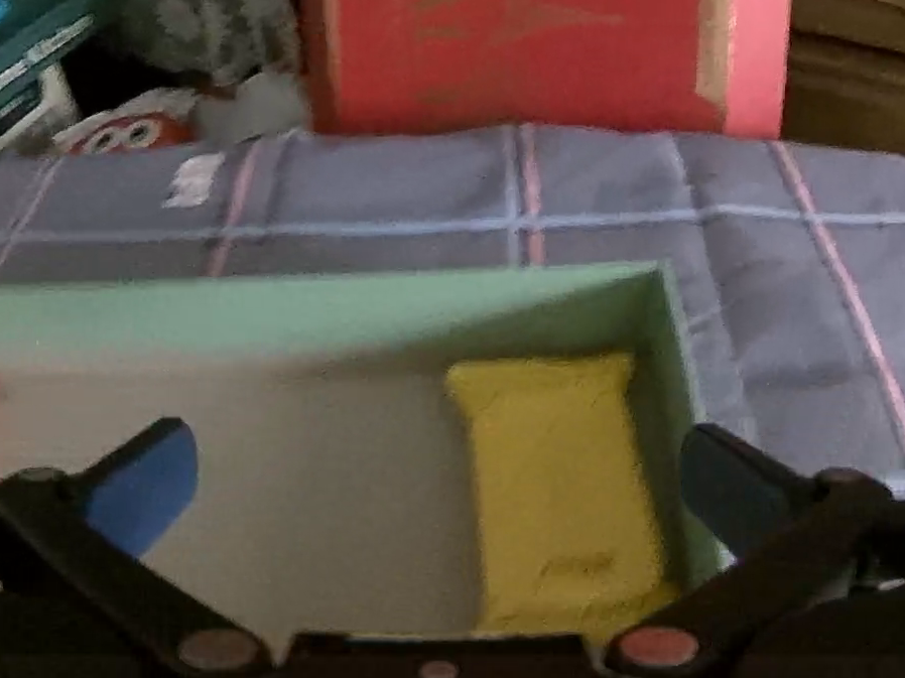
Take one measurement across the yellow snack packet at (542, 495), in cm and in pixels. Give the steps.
True span ≈ 6.0 cm
Opposite edges: (473, 504), (646, 483)
Span in the image = √((646 − 473)² + (504 − 483)²) = 174 px
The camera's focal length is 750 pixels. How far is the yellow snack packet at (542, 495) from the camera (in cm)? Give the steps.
Depth = focal length × true span / span in the image = 750 × 6.0 / 174 = 25.9 cm
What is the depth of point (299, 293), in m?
0.288
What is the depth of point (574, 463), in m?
0.251
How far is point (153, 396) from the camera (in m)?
0.314
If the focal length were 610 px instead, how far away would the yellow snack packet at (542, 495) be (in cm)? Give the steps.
Depth = focal length × true span / span in the image = 610 × 6.0 / 174 = 21.0 cm
